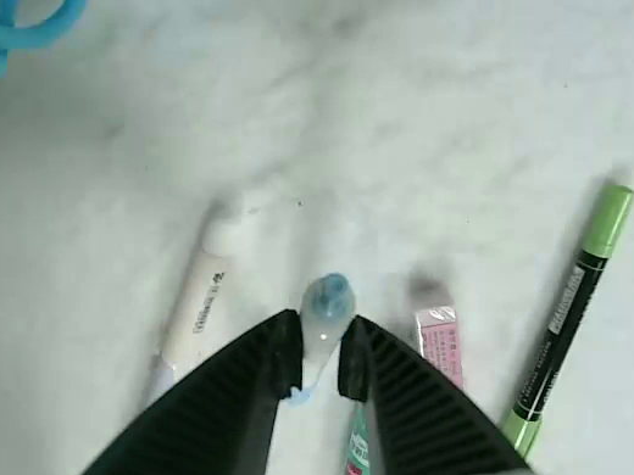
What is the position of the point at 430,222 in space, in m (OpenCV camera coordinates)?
(0.041, -0.006, 0.196)

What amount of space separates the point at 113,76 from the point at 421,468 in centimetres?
15.5

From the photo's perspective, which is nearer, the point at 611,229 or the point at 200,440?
the point at 200,440

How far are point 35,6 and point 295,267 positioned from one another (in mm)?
117

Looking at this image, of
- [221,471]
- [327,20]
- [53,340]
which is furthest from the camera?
[53,340]

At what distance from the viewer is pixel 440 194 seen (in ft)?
0.631

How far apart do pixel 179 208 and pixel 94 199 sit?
0.096 ft

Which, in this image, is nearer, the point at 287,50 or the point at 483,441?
the point at 483,441

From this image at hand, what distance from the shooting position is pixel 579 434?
0.227 m

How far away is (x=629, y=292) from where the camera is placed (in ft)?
0.668

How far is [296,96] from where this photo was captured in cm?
18.3

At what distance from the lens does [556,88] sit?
0.584 ft

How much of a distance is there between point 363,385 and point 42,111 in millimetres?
143

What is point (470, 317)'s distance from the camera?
210mm

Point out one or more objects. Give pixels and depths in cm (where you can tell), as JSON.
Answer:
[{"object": "green marker", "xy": [563, 313], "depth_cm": 20.6}, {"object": "white pen", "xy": [199, 303], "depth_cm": 21.1}, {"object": "small pink eraser", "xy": [439, 345], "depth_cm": 21.1}, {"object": "blue cap", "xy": [328, 303]}]

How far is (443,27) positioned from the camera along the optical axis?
0.568ft

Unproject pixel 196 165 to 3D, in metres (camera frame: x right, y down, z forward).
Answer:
(-0.041, -0.025, 0.192)

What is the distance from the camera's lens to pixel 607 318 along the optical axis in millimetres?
208
